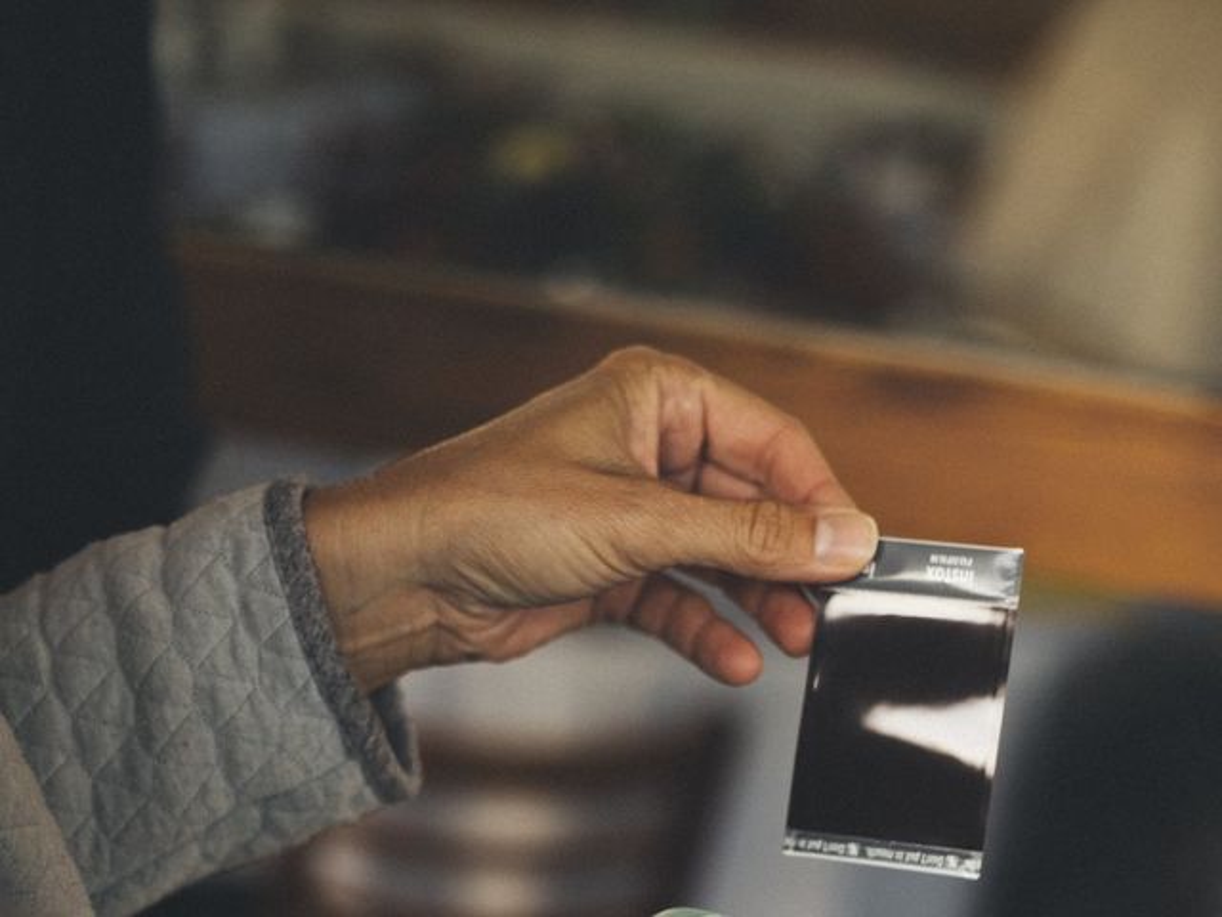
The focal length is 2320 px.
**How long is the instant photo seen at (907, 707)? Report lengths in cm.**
8.5

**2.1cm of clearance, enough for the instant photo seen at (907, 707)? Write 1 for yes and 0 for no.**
0

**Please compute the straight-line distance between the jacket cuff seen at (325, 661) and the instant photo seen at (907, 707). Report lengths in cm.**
15.8

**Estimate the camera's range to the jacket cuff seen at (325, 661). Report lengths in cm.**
63.4

